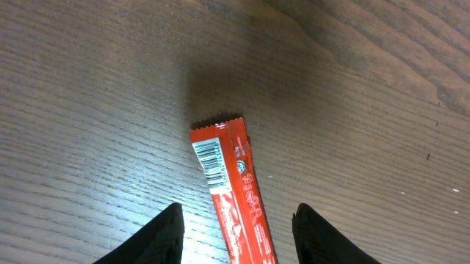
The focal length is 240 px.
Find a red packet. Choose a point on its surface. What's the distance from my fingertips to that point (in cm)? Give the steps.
Where the fingertips would meet: pixel (234, 216), depth ≈ 9.5 cm
Red packet: pixel (219, 140), depth ≈ 14.0 cm
Ahead = object depth - fingertip depth = 14.0 - 9.5 = 4.5 cm
Right of the fingertips ≈ -0.9 cm
Down from the fingertips ≈ -2.9 cm
Distance = √(ahead² + right² + down²) = √(4.5² + (-0.9)² + (-2.9)²) = 5.4 cm
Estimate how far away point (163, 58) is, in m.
0.14
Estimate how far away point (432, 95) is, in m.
0.16
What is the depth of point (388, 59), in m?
0.16
